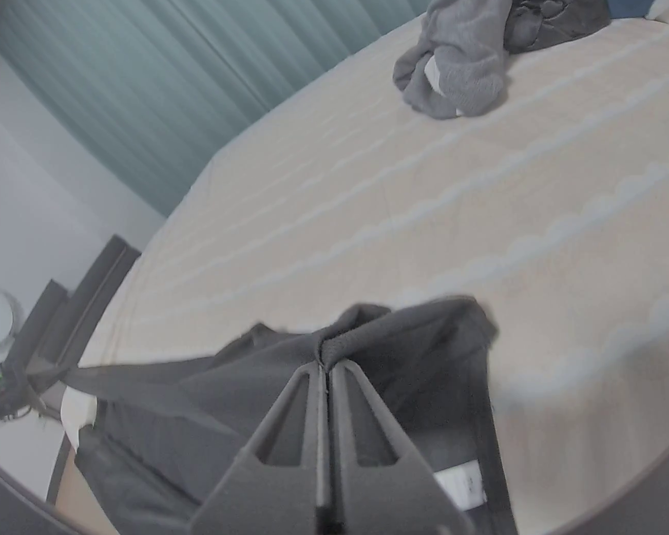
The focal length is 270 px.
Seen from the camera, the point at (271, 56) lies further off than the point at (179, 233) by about 17.9 inches.
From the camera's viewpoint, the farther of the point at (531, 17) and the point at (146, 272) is the point at (146, 272).
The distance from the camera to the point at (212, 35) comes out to 41.5 inches.
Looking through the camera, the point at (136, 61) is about 44.4 inches away.
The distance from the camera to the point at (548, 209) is 5.8 inches.
